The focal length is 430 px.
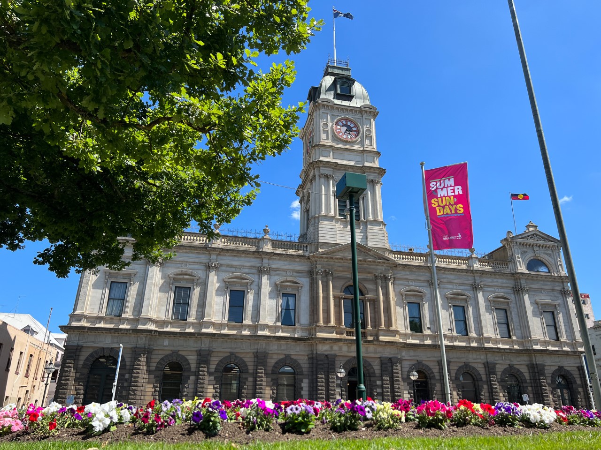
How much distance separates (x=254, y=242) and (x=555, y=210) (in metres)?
23.3

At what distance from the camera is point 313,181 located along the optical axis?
36562 mm

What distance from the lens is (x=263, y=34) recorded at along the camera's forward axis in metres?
9.31

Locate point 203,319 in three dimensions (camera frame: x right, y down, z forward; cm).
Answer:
(-677, 660, 2995)

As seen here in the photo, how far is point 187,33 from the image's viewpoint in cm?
820

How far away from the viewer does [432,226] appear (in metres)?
27.3

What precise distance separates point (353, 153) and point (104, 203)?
2733 centimetres

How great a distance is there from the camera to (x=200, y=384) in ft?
92.5

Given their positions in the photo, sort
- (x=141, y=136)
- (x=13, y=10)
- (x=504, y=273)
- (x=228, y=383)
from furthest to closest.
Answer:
1. (x=504, y=273)
2. (x=228, y=383)
3. (x=141, y=136)
4. (x=13, y=10)

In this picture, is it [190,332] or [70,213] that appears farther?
[190,332]

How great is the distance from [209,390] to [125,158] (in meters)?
20.3

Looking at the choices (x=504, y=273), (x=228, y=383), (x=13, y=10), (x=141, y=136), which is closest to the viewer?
(x=13, y=10)

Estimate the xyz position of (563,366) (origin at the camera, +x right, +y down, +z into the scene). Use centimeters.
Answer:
(2104, 1134, 3438)

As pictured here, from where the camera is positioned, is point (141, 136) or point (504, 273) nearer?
point (141, 136)

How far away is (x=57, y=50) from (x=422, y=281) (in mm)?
32146

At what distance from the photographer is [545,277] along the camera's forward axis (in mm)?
36938

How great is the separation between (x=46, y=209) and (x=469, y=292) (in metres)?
32.0

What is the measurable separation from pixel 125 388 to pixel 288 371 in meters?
10.7

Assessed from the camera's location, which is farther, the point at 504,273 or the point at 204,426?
the point at 504,273

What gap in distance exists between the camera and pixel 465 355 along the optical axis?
33.2m

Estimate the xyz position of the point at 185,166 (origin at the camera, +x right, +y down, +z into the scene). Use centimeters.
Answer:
(-328, -168, 1222)

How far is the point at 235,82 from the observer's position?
8.97m

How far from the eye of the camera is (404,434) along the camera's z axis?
9.61 m
